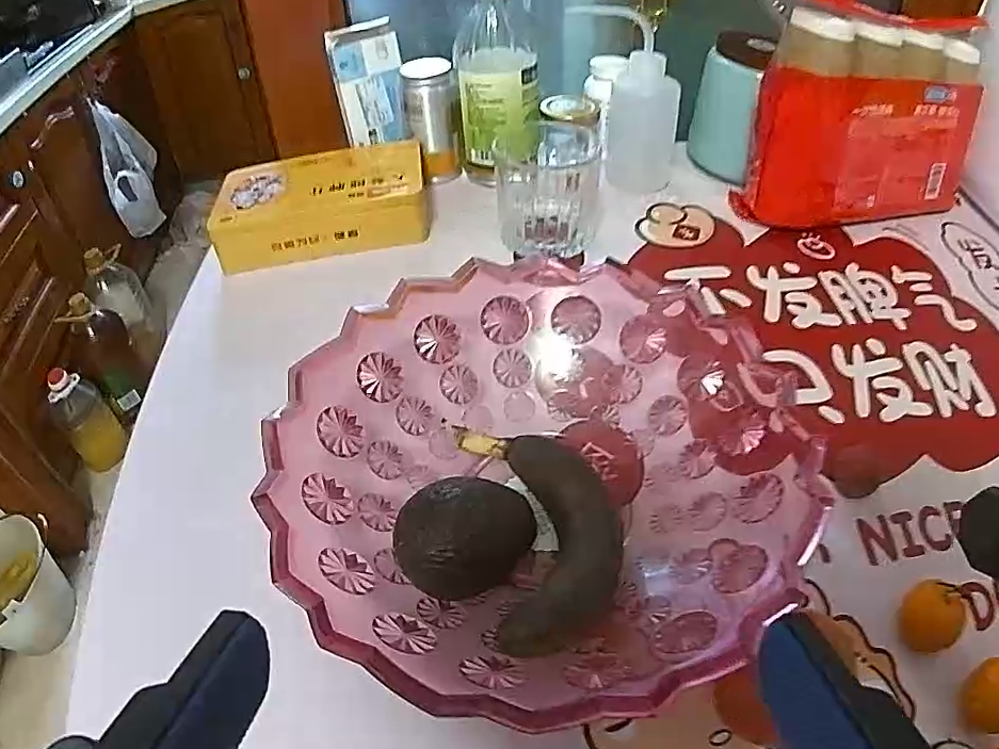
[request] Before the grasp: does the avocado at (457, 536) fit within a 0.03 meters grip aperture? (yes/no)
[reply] no
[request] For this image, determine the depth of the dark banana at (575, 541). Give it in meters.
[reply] Looking through the camera, the dark banana at (575, 541) is about 0.311 meters away.
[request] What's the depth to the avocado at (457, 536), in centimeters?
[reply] The depth of the avocado at (457, 536) is 28.3 centimeters.
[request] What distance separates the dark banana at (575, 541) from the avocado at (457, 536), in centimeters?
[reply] The Euclidean distance from the dark banana at (575, 541) to the avocado at (457, 536) measures 6.1 centimeters.
